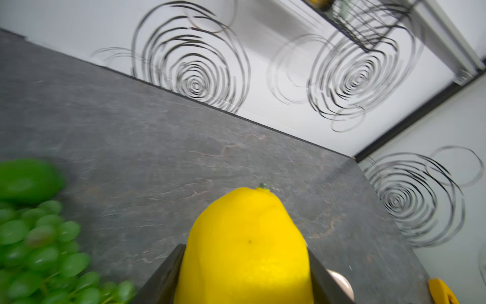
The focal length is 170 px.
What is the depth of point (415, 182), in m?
0.61
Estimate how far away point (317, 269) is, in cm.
7.2
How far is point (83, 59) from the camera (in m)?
0.41
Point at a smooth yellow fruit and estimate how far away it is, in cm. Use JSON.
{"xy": [245, 261], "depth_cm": 6.4}
